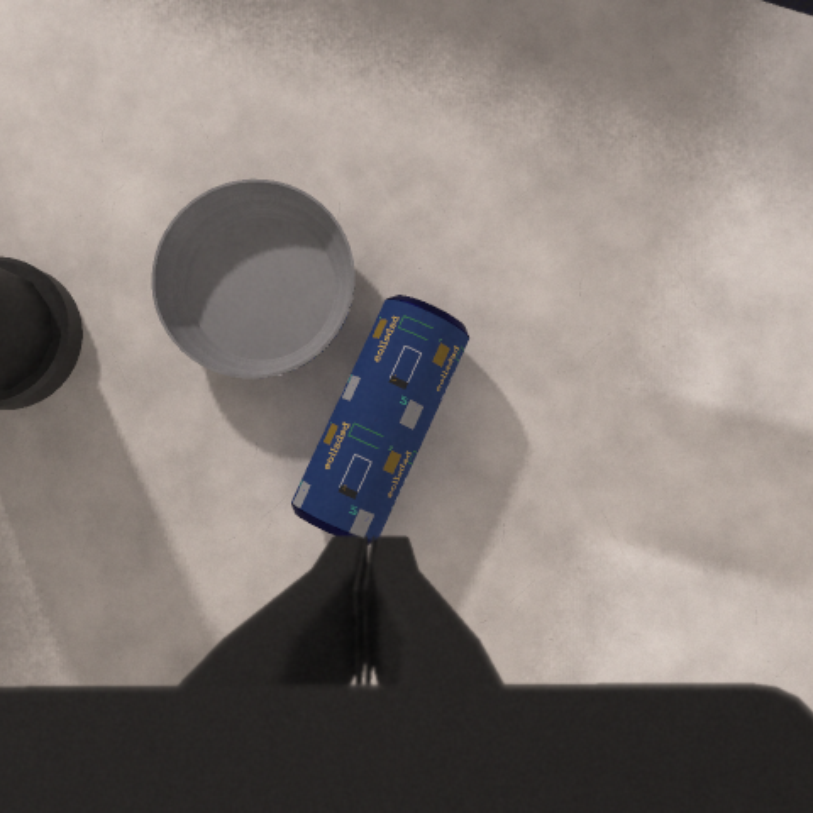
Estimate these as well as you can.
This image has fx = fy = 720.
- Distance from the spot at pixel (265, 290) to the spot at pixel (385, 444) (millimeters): 128
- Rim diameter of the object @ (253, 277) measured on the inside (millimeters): 112
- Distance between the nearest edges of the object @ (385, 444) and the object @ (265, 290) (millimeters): 16
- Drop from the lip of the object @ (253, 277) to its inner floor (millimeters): 24
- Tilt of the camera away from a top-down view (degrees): 5
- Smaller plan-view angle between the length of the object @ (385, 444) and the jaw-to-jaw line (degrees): 65
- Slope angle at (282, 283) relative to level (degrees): 0
